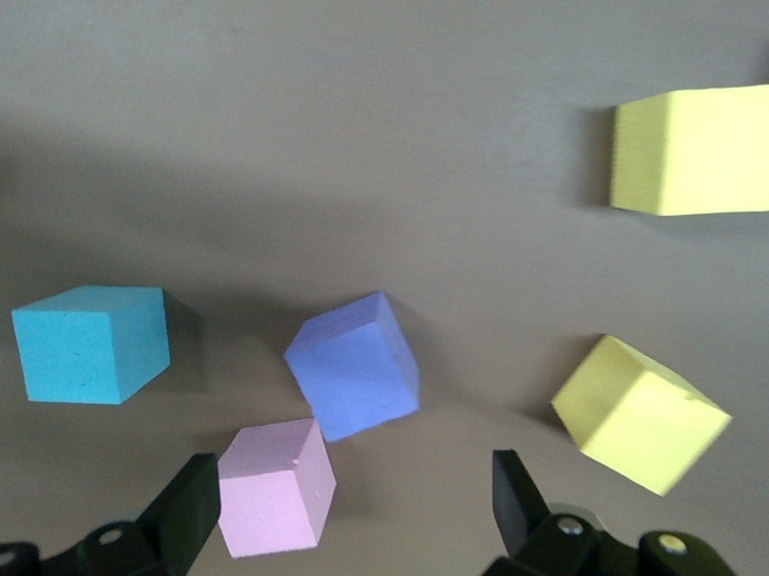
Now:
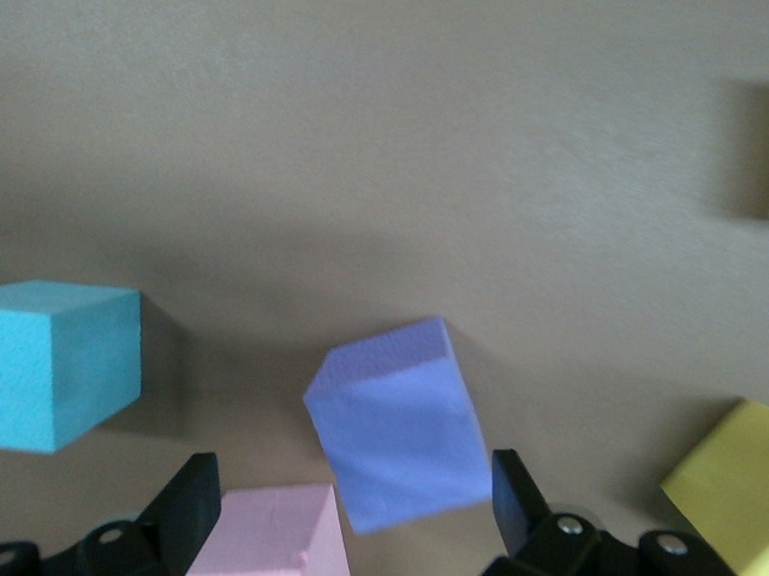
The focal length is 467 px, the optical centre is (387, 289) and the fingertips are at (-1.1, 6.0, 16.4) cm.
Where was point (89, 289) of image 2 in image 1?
[125, 290]
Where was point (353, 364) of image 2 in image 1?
[317, 330]
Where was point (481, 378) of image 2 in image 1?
[416, 333]
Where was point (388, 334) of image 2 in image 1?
[344, 307]
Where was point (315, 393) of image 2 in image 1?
[292, 352]
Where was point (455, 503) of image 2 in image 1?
[391, 417]
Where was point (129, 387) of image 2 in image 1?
[161, 358]
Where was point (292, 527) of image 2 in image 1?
[288, 445]
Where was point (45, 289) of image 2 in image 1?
[93, 292]
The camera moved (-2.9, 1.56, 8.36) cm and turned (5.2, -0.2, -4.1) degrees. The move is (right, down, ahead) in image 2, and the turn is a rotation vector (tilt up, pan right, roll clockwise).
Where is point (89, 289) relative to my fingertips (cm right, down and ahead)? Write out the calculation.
Match in image 1: (125, 290)
Lens distortion: small
With the camera's turn undone = (125, 290) rotated by (-5.2, 0.2, 4.1) degrees = (126, 314)
Parallax in x = 126 - 89 = 37 px
Pixels from centre = 126 - 387 = -261 px
Depth = (focal length · move right - pixels from centre · move ahead) / parallax = (467 · (-2.9) - (-261) · 8.36) / 37 = (-1354.3 - (-2181.96)) / 37 = 827.66 / 37 = 22.4 cm
Right of the camera ≈ -14.5 cm
Down from the camera ≈ 0.0 cm
From the fingertips = (right, down, depth) - fingertips = (-14.5, 0.0, 22.4) - (-1.1, 6.0, 16.4) = (-13.4, -6.0, 6.0) cm
Is that point where the fingertips would close? no
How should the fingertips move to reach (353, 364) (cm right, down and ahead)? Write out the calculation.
Match in image 1: (317, 330)
Lens distortion: small
With the camera's turn undone = (317, 330) rotated by (-5.2, 0.2, 4.1) degrees = (314, 368)
Parallax in x = 314 - 353 = -39 px
Pixels from centre = 314 - 387 = -73 px
Depth = (focal length · move right - pixels from centre · move ahead) / parallax = (467 · (-2.9) - (-73) · 8.36) / (-39) = (-1354.3 - (-610.28)) / (-39) = -744.02 / (-39) = 19.1 cm
Right of the camera = (x - centre x) · depth / focal length = (353 - 387) · 19.1 / 467 = -1.4 cm
Down from the camera = (y - centre y) · depth / focal length = (364 - 289) · 19.1 / 467 = 3.1 cm
From the fingertips = (right, down, depth) - fingertips = (-1.4, 3.1, 19.1) - (-1.1, 6.0, 16.4) = (-0.3, -2.9, 2.7) cm
Is that point where the fingertips would close? no
